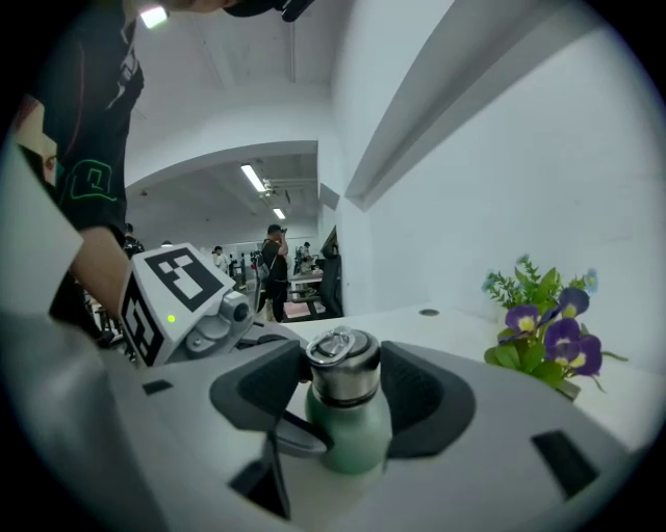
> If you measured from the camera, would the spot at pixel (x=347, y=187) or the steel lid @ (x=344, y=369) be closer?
The steel lid @ (x=344, y=369).
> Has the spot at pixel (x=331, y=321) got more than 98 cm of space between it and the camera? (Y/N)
N.
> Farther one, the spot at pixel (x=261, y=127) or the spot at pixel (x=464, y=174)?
The spot at pixel (x=261, y=127).
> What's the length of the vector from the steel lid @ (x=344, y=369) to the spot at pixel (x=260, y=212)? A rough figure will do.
443 cm.
